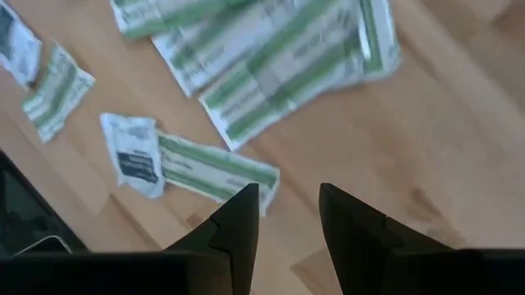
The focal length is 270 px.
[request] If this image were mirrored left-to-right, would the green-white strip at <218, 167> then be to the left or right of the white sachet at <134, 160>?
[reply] left
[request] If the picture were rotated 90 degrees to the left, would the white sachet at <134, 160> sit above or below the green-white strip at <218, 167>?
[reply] below
